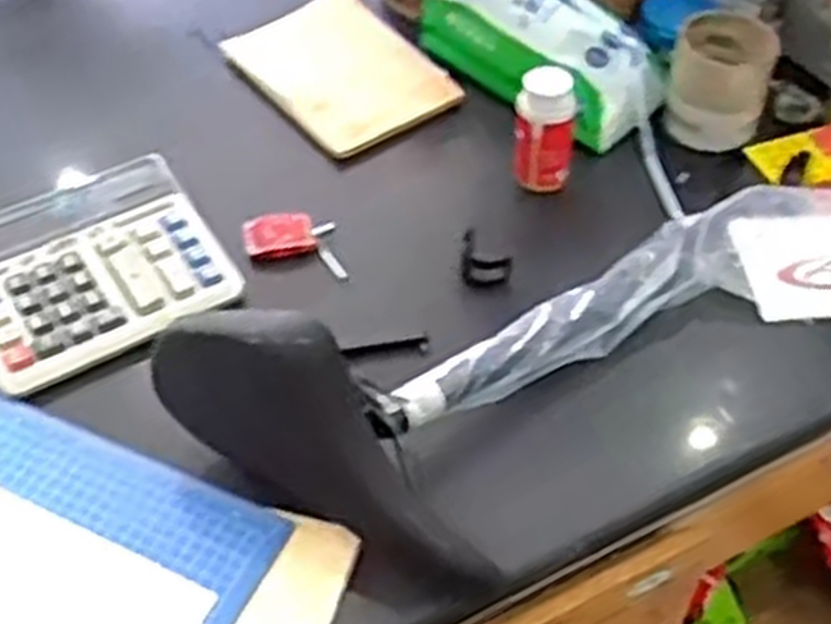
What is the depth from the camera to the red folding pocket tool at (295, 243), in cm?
91.4
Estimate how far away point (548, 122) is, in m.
0.931
